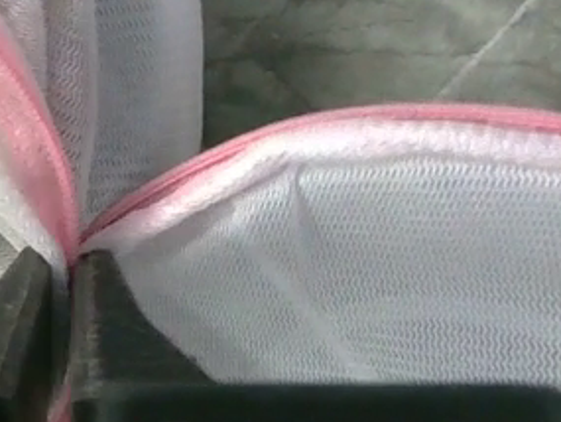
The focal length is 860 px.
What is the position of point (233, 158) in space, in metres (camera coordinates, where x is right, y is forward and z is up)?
(-0.008, 0.134, 0.008)

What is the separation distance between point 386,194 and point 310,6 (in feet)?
0.22

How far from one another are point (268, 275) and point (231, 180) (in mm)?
19

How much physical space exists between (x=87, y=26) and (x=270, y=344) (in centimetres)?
6.2

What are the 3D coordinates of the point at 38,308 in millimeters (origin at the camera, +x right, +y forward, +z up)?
(-32, 109, -13)

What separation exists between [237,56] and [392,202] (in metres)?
0.07

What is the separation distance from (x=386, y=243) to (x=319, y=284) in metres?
0.01

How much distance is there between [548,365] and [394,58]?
6.7 cm

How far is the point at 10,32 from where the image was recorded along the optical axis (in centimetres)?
12.5

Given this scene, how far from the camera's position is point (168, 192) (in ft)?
0.45

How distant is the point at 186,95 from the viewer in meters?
0.16

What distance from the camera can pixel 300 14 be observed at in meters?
0.19

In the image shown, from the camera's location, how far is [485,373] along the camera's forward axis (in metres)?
0.15

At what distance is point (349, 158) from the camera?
13.0 centimetres

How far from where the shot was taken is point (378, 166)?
0.13 m

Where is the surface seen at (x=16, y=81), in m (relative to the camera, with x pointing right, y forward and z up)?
(-0.040, 0.125, 0.020)

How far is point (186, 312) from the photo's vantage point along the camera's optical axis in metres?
0.15

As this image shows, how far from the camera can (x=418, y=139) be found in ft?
0.42
